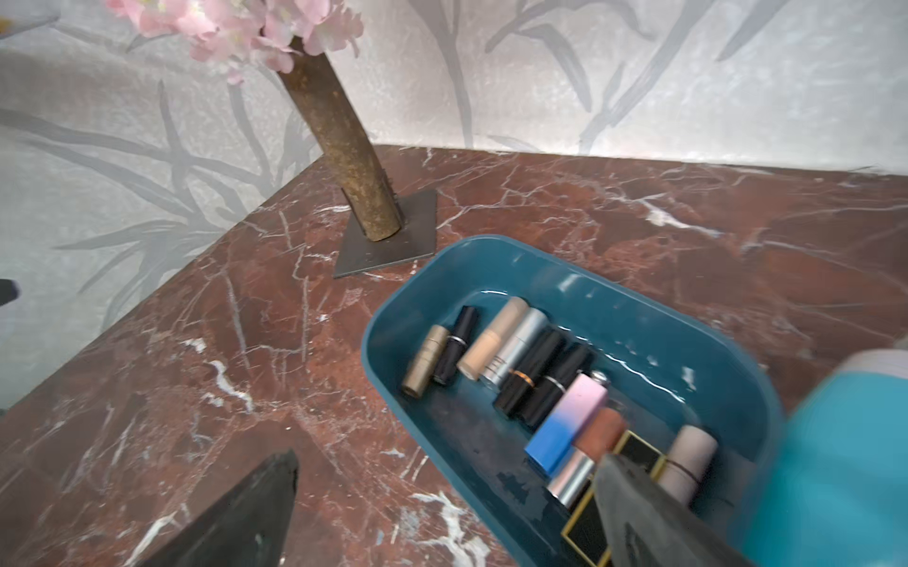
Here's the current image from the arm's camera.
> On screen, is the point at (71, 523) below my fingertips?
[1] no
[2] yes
2
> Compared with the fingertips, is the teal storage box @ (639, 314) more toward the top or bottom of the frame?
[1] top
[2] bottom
1
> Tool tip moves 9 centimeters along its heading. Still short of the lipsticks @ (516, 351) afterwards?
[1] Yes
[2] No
1
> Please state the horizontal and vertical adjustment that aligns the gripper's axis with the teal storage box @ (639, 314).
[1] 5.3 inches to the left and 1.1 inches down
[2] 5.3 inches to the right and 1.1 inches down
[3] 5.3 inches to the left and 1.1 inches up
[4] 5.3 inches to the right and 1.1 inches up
2
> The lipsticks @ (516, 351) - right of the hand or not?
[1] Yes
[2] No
1
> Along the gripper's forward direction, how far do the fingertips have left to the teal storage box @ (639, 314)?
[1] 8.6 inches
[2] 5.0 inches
2
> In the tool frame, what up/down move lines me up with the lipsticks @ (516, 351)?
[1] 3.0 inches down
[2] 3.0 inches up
1
